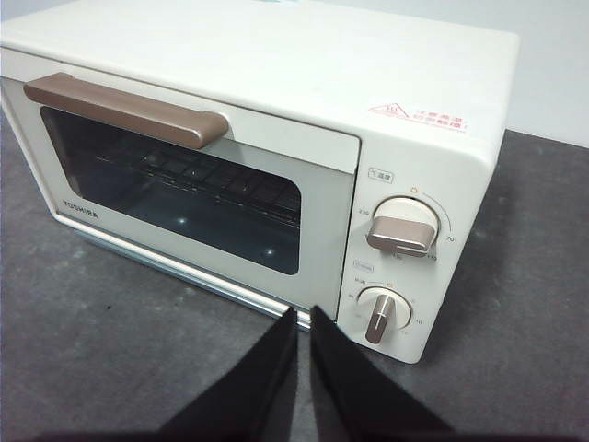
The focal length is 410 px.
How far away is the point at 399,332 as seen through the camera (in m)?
0.286

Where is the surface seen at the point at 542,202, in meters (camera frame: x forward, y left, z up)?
(0.507, -0.292, 0.021)

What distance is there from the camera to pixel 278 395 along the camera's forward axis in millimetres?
82

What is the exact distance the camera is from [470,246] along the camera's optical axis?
0.442 m

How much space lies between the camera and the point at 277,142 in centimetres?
23.6

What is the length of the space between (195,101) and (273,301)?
170mm

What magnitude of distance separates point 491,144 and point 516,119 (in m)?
0.504

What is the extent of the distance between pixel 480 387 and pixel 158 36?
354 millimetres

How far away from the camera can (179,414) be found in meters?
0.070

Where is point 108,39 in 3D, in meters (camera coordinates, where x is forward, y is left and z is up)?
(0.289, 0.134, 0.125)

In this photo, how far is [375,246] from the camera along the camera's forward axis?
8.81 inches

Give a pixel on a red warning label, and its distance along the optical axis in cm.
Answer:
(416, 113), 21.9 cm

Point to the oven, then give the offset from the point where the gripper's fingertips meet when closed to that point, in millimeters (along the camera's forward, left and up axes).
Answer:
(275,84), offset (119, 16, 109)

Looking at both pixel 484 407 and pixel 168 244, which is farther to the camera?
pixel 168 244

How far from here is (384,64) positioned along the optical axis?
271 millimetres

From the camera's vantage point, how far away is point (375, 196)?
228 millimetres

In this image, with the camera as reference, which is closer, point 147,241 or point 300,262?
point 300,262

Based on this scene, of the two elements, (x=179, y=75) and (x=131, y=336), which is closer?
(x=179, y=75)

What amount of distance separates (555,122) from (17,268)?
27.66 inches
